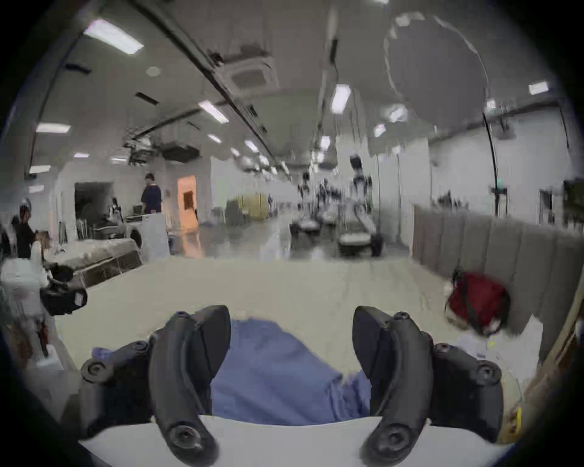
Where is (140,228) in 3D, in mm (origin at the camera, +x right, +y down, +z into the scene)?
(-2405, -83, 2051)

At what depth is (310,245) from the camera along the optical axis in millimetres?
3641

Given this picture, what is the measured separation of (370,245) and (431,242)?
5.208 ft

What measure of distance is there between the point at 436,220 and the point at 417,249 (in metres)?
0.28

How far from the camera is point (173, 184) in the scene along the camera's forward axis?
604.6cm

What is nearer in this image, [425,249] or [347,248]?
[425,249]

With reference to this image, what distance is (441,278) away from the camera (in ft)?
2.21

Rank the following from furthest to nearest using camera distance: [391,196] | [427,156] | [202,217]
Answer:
1. [202,217]
2. [391,196]
3. [427,156]

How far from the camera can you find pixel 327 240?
3.94m

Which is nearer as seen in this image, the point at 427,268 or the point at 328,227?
the point at 427,268

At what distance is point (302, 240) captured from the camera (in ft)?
12.90

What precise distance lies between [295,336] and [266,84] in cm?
377.3

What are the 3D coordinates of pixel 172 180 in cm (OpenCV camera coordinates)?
(-512.7, -229.6, 602.0)

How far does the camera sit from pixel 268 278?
937mm

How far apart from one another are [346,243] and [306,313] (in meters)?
2.04

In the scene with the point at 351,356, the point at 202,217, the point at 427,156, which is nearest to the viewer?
the point at 351,356

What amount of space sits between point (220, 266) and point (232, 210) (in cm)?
557.8

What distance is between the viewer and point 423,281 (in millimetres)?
695

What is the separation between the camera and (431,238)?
2.624ft

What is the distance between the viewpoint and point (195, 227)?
617.0 cm

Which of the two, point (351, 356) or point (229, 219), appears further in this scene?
point (229, 219)

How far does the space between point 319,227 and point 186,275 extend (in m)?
3.29

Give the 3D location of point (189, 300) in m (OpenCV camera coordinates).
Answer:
(-0.466, 0.303, 0.657)
